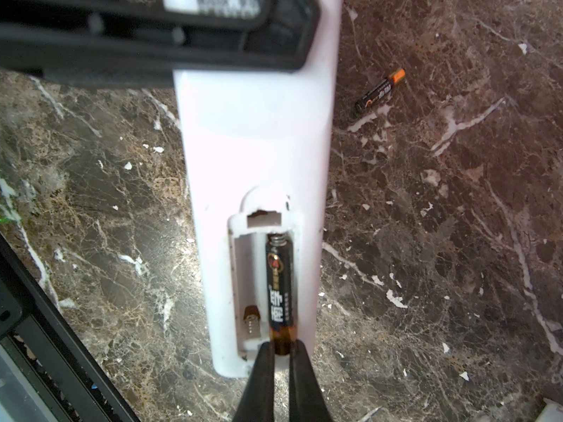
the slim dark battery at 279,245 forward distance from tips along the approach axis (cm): 1.1
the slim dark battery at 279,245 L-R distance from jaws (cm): 0.1 right
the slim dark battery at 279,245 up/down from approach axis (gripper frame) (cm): 4.1 up
